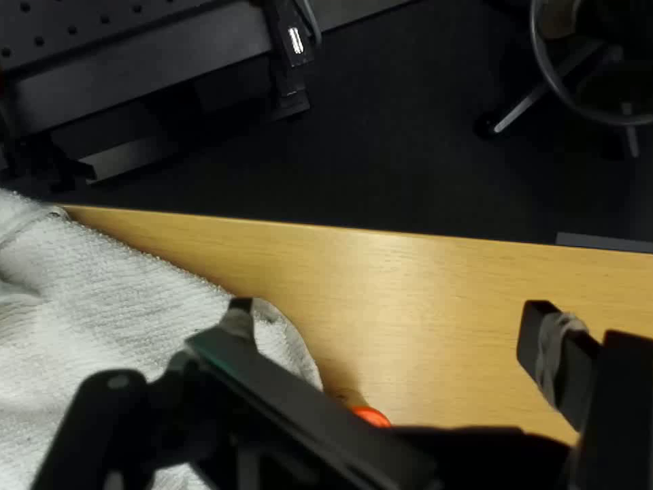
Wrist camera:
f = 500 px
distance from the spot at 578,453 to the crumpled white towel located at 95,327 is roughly 32.4 cm
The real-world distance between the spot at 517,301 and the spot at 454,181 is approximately 105.8 cm.
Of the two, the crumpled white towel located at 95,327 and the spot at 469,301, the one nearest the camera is the crumpled white towel located at 95,327.
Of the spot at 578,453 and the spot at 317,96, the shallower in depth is the spot at 578,453.
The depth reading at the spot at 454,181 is 142.1 cm.
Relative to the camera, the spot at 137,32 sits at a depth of 36.9 cm.
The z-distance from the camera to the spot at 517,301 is 40.7 cm.
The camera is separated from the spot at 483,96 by 141.0 cm.
